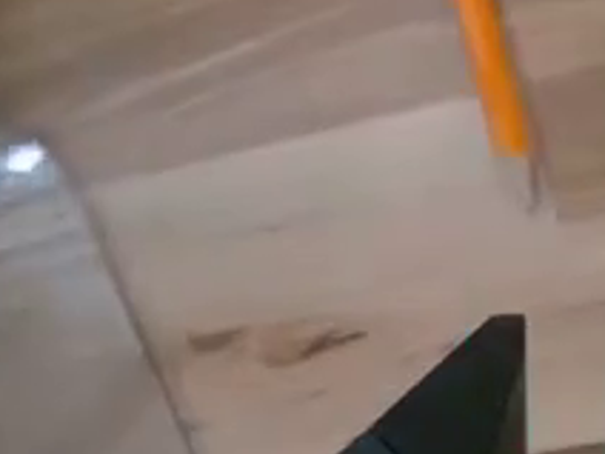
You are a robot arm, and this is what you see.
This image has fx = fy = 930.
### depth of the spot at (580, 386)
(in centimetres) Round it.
22

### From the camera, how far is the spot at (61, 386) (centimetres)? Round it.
29

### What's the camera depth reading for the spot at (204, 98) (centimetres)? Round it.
23

